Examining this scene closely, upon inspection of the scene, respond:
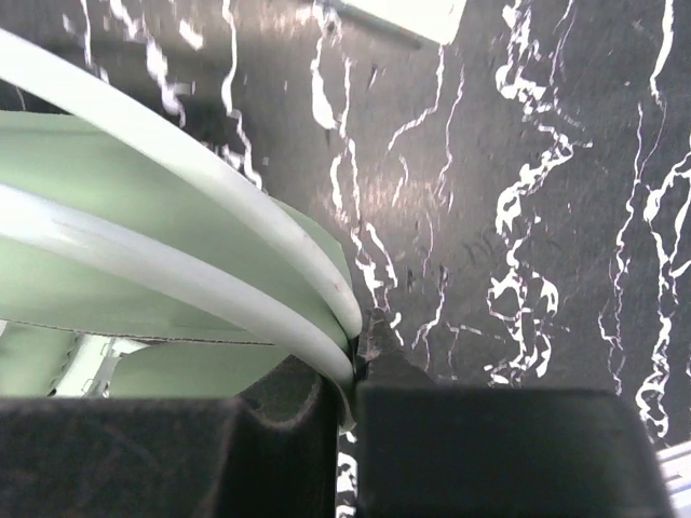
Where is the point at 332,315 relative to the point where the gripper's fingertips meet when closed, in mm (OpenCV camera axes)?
(-6, -6, -37)

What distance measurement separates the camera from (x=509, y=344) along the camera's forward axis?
1.039 feet

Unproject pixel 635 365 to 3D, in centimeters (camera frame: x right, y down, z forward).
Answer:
(22.8, 8.4, 35.0)

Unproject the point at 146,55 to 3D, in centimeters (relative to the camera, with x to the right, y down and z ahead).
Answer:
(-8.7, -9.0, 21.3)

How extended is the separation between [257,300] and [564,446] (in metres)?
0.070

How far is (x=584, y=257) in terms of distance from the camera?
0.300 metres

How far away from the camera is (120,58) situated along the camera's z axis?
0.211m

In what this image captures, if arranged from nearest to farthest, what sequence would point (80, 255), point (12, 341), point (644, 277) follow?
point (80, 255) < point (12, 341) < point (644, 277)

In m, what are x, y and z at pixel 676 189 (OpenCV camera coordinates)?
(0.219, -0.046, 0.292)

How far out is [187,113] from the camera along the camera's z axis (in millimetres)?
225

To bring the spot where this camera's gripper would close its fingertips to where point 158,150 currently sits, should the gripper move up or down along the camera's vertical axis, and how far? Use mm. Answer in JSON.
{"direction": "up", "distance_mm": 38}

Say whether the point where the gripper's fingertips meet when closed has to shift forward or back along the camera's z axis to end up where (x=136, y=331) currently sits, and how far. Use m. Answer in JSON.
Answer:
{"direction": "back", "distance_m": 0.059}

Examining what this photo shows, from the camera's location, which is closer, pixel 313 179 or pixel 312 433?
pixel 312 433

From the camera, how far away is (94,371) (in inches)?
7.79

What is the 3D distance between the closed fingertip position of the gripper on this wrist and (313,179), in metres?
0.117

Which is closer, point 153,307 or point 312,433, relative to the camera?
point 312,433

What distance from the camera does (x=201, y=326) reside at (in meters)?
0.092

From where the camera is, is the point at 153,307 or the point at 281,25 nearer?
the point at 153,307

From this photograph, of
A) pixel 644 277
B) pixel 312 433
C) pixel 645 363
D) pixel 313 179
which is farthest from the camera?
pixel 645 363

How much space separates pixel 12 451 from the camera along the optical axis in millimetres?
33

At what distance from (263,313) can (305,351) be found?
1.2cm

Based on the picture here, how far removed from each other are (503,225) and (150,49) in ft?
0.678

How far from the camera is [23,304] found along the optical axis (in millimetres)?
88

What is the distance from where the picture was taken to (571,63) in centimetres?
24.7

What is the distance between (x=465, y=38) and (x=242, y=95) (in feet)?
0.377

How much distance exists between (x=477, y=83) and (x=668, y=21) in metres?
0.118

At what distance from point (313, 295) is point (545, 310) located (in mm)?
252
